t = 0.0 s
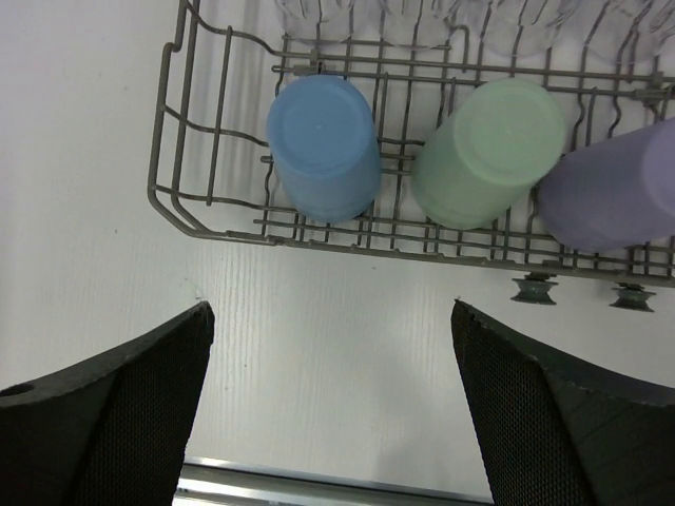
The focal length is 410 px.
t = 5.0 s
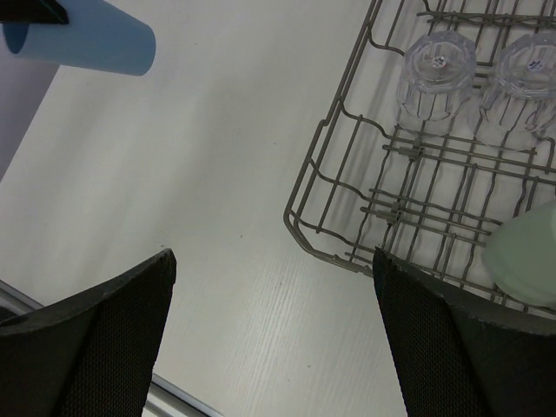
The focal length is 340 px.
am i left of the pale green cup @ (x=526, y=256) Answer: Yep
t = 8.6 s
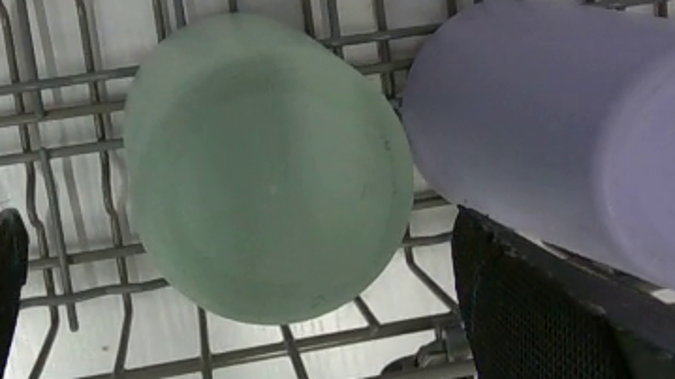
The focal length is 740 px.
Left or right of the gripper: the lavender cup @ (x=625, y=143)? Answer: To line up with the lavender cup @ (x=625, y=143), the gripper must shift right.
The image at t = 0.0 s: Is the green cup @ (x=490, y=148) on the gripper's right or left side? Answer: The green cup @ (x=490, y=148) lies to the gripper's right.
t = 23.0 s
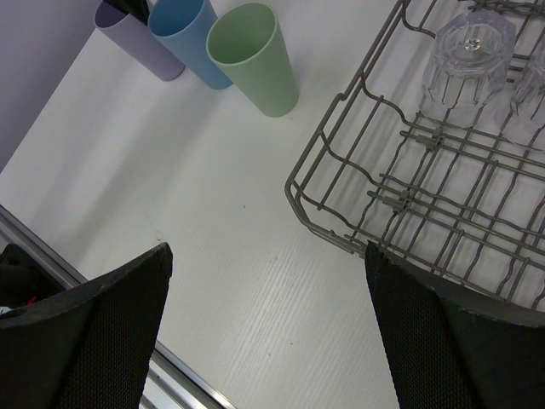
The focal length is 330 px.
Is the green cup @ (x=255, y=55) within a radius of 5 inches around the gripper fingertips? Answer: Nope
